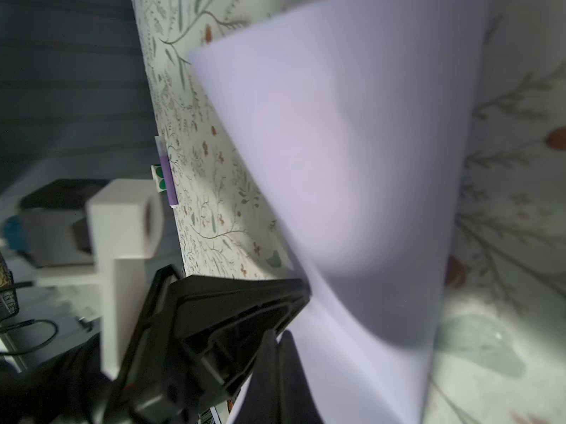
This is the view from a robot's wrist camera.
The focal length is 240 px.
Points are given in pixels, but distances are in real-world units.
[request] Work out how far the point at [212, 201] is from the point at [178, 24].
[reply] 177 mm
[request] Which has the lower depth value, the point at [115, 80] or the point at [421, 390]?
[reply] The point at [421, 390]
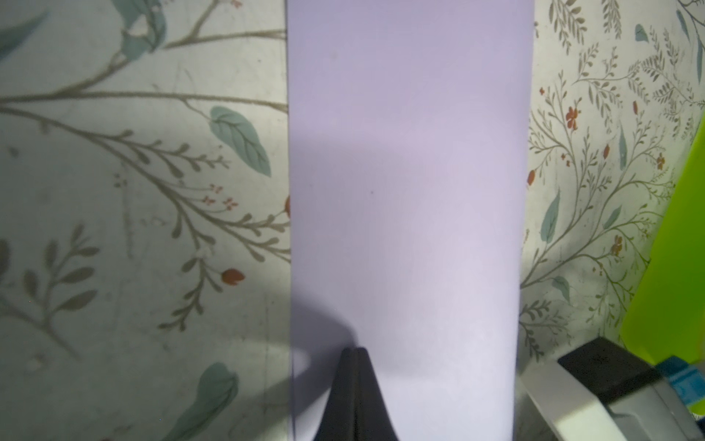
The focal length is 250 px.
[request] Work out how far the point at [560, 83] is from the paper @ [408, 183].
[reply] 126 mm
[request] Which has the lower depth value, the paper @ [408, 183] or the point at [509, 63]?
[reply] The paper @ [408, 183]
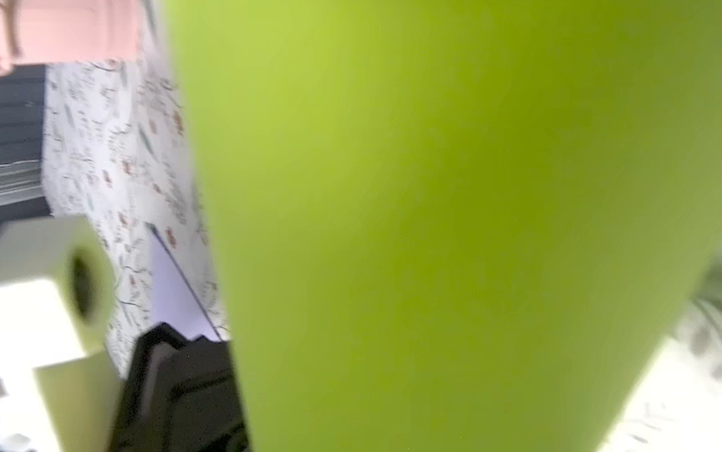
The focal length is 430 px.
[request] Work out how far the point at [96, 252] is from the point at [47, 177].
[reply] 658 mm
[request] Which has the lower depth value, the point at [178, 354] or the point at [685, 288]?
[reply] The point at [685, 288]
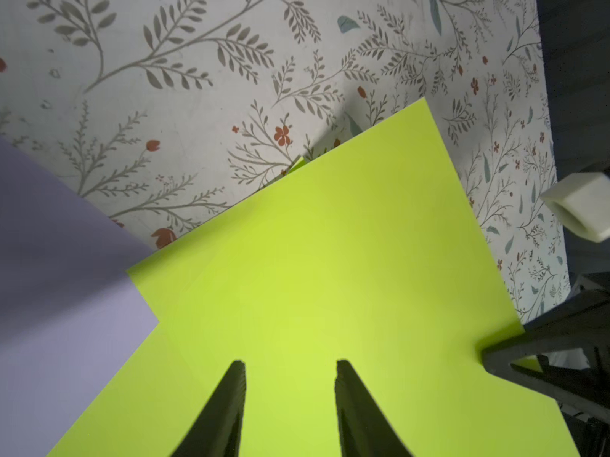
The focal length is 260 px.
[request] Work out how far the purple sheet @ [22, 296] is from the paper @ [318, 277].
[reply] 143 mm
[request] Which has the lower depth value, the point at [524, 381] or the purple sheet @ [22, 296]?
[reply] The purple sheet @ [22, 296]
